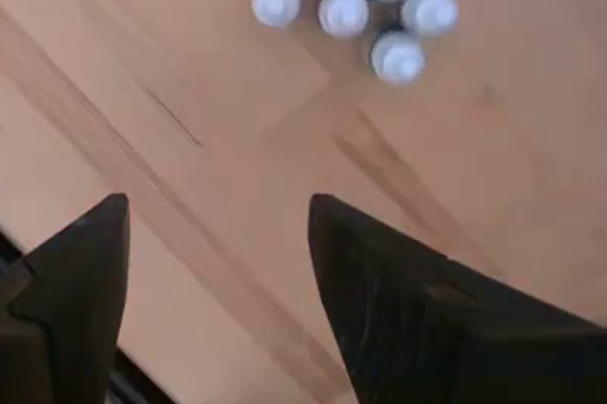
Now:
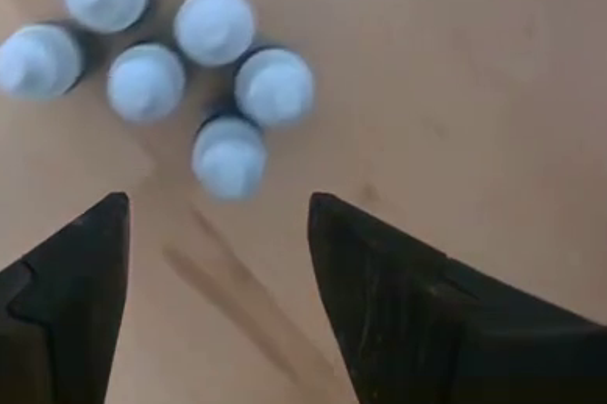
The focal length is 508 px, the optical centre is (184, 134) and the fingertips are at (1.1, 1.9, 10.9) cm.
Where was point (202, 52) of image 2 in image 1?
out of view
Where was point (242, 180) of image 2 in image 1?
[408, 69]
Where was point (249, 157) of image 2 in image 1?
[412, 55]
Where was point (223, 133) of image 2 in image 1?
[393, 42]
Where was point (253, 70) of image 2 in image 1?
out of view
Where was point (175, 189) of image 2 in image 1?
[340, 93]
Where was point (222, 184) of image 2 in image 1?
[393, 73]
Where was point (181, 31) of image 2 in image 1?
out of view
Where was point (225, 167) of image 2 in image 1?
[396, 62]
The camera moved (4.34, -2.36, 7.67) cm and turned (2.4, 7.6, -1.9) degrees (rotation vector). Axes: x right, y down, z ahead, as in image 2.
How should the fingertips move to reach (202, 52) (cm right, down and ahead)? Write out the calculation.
Same point in image 1: out of view, so can't triangulate
Estimated depth ≈ 10.8 cm
Right of the camera = (x - centre x) × depth / focal length = (202 - 184) × 10.8 / 508 = 0.4 cm
Down from the camera = (y - centre y) × depth / focal length = (52 - 134) × 10.8 / 508 = -1.7 cm
From the fingertips = (right, down, depth) - fingertips = (0.4, -1.7, 10.8) - (1.1, 1.9, 10.9) = (-0.7, -3.6, -0.1) cm
Between the fingers? no
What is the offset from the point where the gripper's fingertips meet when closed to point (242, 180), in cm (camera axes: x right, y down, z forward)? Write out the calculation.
Same point in image 1: (408, 69)
Lens distortion: small
With the camera's turn undone = (408, 69) rotated by (-2.4, -7.6, 1.9) degrees = (332, 99)
Shift in x = 332 - 242 = 90 px
Pixels from centre = 332 - 184 = 148 px
Depth = (focal length × move right - pixels from centre × move ahead) / shift = (508 × 4.34 - 148 × 7.67) / 90 = (2204.72 - 1135.16) / 90 = 1069.56 / 90 = 11.9 cm
Right of the camera = (x - centre x) × depth / focal length = (242 - 184) × 11.9 / 508 = 1.4 cm
Down from the camera = (y - centre y) × depth / focal length = (180 - 134) × 11.9 / 508 = 1.1 cm
From the fingertips = (right, down, depth) - fingertips = (1.4, 1.1, 11.9) - (1.1, 1.9, 10.9) = (0.3, -0.8, 1.0) cm
Between the fingers? maybe
